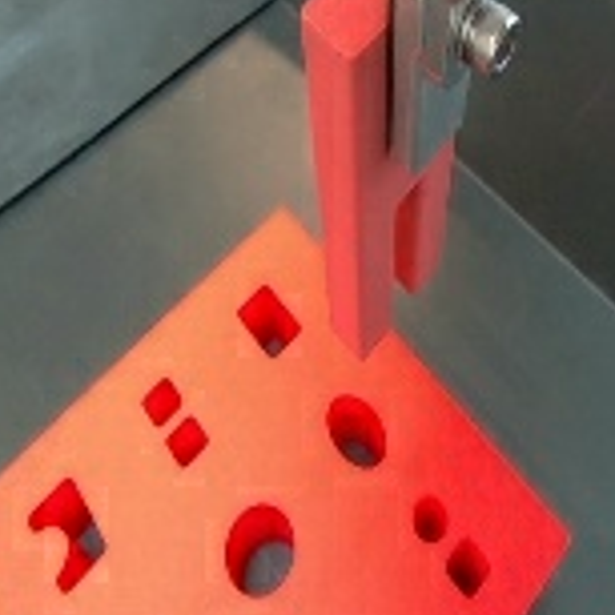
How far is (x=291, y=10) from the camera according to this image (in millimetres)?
571

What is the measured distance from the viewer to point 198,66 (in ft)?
1.81

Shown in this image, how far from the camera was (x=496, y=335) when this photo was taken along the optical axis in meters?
0.42

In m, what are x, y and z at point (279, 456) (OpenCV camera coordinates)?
(-0.015, 0.060, 0.351)

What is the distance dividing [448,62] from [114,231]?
412mm

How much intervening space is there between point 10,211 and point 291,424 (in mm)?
287

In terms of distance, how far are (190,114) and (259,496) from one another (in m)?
0.28

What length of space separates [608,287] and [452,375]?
0.402ft

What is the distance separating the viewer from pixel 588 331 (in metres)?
0.42

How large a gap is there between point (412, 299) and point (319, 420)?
119 millimetres

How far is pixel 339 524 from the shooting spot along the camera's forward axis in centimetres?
33.3

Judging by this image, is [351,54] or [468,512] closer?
[351,54]

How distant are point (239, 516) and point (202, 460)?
3.2 centimetres

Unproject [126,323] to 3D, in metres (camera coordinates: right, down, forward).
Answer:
(-0.126, 0.008, 0.453)

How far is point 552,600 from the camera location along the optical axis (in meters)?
0.36

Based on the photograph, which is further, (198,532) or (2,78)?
(2,78)

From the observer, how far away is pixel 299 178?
0.49m

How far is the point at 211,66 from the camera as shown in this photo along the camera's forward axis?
0.55 m

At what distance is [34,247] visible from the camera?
0.49 meters

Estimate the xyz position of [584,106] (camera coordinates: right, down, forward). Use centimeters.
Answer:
(18.1, -9.8, 39.0)

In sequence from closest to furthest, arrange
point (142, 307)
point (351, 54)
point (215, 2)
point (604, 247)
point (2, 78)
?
point (351, 54) < point (604, 247) < point (142, 307) < point (2, 78) < point (215, 2)

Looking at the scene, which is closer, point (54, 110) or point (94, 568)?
point (94, 568)

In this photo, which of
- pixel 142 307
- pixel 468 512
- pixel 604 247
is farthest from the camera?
pixel 142 307
